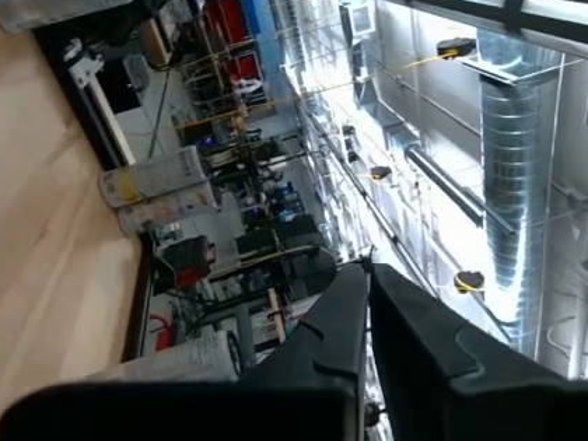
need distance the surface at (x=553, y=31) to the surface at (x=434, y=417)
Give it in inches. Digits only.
75.9
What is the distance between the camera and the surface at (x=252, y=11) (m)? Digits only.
4.341
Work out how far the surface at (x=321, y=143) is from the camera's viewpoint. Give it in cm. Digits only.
506.0
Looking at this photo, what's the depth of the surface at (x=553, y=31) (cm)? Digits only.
159.2
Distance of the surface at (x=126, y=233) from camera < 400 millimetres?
no
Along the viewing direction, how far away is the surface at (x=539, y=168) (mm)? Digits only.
3021
